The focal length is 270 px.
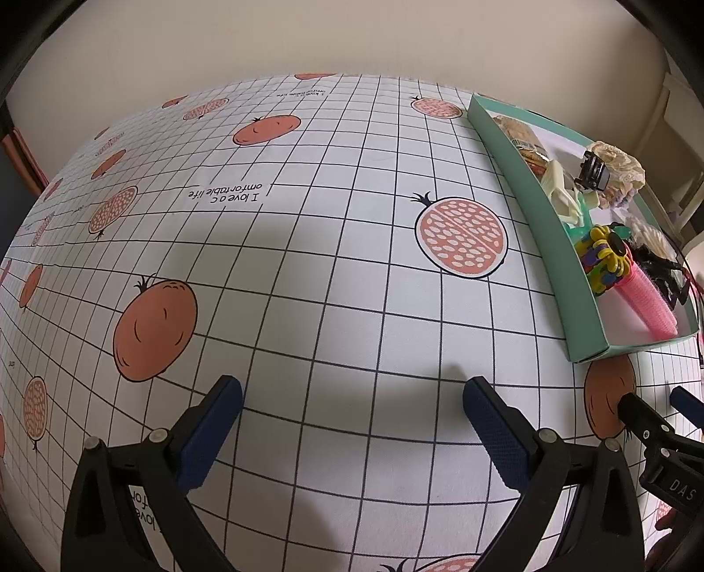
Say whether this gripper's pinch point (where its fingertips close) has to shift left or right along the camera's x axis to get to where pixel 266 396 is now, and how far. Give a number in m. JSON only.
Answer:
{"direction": "left", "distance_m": 0.037}

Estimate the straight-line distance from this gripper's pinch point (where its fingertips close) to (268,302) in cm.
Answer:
5.4

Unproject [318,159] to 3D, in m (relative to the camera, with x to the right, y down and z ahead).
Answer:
(-0.025, -0.113, 0.192)

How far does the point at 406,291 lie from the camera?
137 mm

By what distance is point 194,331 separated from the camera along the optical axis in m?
0.127

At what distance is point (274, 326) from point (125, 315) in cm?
10.9

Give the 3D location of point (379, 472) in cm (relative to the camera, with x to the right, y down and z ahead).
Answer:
(1.2, 7.2, 9.7)

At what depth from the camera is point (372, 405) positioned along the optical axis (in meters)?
0.111

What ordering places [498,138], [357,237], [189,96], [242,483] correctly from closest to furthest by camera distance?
[242,483], [357,237], [498,138], [189,96]

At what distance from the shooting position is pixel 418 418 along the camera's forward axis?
10.8cm

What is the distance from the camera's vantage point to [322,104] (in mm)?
249

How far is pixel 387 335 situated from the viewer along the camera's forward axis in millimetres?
126

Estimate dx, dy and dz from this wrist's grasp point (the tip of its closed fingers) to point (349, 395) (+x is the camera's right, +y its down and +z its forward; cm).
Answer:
(0.0, 0.6, -1.7)

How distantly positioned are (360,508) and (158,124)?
52.6 centimetres

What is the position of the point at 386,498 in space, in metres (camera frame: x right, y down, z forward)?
(0.016, 0.083, 0.092)

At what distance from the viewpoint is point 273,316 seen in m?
0.131

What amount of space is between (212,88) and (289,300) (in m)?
0.487

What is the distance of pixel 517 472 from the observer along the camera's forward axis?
0.188 ft

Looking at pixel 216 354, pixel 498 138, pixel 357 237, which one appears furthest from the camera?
pixel 498 138

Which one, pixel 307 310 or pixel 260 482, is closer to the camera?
pixel 260 482

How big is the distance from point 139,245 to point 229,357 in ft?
0.426

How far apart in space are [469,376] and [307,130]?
0.800 feet

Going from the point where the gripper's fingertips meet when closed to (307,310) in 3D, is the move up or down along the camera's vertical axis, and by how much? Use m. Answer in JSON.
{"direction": "up", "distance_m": 0.030}

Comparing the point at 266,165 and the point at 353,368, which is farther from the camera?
the point at 266,165

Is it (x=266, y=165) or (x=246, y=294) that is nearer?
(x=246, y=294)

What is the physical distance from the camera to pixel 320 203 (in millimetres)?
167

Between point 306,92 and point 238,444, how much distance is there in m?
0.381
